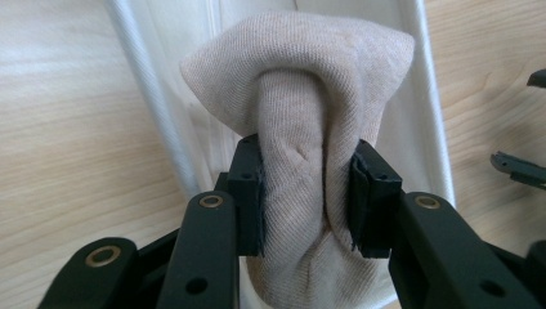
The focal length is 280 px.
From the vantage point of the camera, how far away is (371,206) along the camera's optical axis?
8.1cm

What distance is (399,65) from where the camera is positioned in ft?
0.312

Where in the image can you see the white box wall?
[423, 129]

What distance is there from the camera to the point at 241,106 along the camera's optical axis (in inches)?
3.89

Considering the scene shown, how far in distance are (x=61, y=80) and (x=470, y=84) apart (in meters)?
0.326

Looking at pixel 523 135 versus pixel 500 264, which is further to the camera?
pixel 523 135

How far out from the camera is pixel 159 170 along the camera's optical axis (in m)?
0.179

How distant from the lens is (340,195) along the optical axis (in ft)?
0.310

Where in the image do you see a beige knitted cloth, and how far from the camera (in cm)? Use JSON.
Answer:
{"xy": [303, 83], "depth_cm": 9.0}

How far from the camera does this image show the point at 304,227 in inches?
3.59

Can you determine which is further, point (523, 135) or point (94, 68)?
point (523, 135)

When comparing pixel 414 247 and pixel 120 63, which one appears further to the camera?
pixel 120 63

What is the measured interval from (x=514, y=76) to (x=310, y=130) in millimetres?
310

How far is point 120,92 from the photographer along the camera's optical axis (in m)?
0.166

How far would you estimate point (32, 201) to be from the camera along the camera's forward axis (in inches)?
6.27

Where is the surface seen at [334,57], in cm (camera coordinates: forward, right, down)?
(8.4, 1.8, -2.9)

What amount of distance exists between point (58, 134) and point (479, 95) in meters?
0.346

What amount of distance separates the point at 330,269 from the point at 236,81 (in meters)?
0.073

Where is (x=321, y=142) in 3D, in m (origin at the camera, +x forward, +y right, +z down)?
(0.094, 0.016, -0.004)
